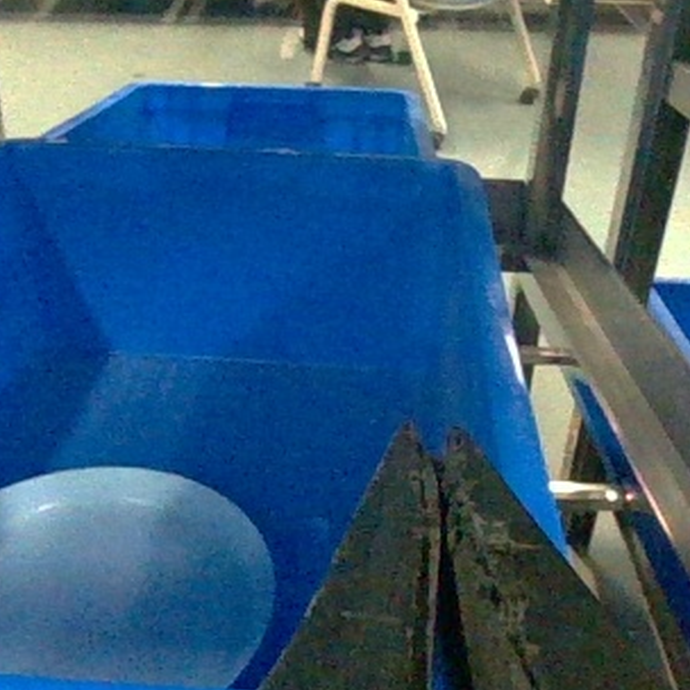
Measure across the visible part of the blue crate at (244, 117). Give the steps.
True span ≈ 33.4 cm
Opposite edges: (90, 111), (426, 125)
Apparent span = √((426 - 90)² + (125 - 111)²) = 336 px
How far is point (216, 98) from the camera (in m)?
1.06
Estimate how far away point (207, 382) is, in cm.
65.4
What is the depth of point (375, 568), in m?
0.07
